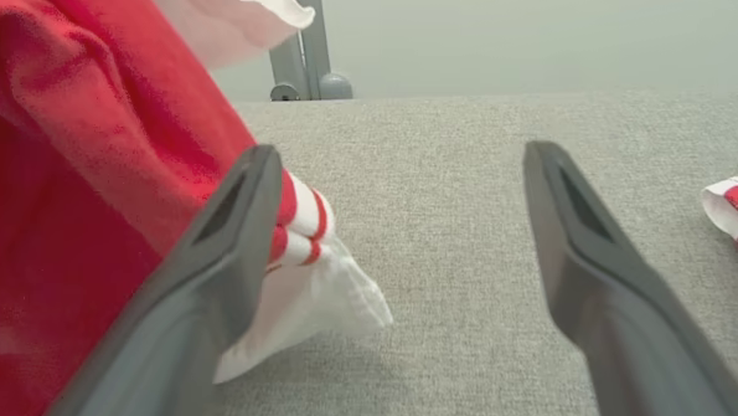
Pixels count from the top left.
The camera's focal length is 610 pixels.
Is the surface at column 335, row 68 less than 40 cm out from the lens? (yes/no)
Answer: No
farther from camera: the surface at column 407, row 22 than the surface at column 30, row 103? (yes/no)
Answer: Yes
Which sits closer to the camera, the surface at column 88, row 112 or the surface at column 76, row 404, in this frame?
Answer: The surface at column 76, row 404
Which is farther out, the surface at column 649, row 18 or the surface at column 187, row 116?
Answer: The surface at column 649, row 18
